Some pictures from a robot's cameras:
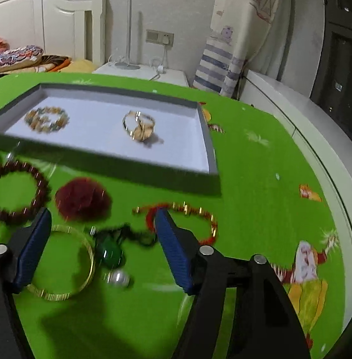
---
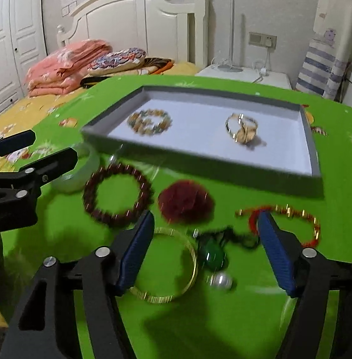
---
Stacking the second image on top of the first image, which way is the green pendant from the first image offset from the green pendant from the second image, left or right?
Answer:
Left
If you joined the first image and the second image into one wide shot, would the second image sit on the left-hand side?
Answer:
Yes
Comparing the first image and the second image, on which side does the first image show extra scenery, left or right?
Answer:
Right
